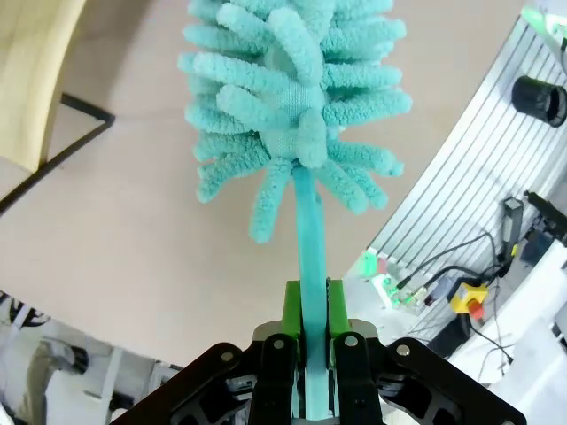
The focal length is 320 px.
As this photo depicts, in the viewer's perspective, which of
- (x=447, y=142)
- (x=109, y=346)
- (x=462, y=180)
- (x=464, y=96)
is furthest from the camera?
(x=109, y=346)

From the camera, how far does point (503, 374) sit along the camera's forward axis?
62.8 cm

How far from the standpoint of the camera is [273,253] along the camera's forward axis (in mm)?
441

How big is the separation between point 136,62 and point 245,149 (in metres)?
0.26

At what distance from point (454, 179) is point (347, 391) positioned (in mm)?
599

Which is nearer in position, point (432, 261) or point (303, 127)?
point (303, 127)

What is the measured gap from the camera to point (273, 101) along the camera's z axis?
11.0 cm

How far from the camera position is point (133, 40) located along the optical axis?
0.925 ft

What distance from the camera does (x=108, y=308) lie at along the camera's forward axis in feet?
1.53

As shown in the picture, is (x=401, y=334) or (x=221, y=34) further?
(x=401, y=334)

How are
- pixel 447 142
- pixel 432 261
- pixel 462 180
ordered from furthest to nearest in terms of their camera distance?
1. pixel 432 261
2. pixel 462 180
3. pixel 447 142

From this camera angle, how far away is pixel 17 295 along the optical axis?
0.43 m

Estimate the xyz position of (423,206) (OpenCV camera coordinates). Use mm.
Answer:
(276, -21, 597)

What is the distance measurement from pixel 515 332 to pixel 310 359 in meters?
0.91

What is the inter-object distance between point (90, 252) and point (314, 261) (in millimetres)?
414

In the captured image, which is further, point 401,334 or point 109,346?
point 109,346

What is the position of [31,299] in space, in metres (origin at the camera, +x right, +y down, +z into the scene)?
(-0.462, 0.150, 0.442)

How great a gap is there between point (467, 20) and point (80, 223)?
574mm

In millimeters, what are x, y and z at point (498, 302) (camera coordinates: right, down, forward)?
(555, 221, 687)

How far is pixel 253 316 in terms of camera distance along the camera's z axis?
502 mm

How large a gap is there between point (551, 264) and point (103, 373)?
2.64 meters

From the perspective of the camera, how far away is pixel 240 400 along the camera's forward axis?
10.3cm

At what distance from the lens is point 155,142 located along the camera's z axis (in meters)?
0.34
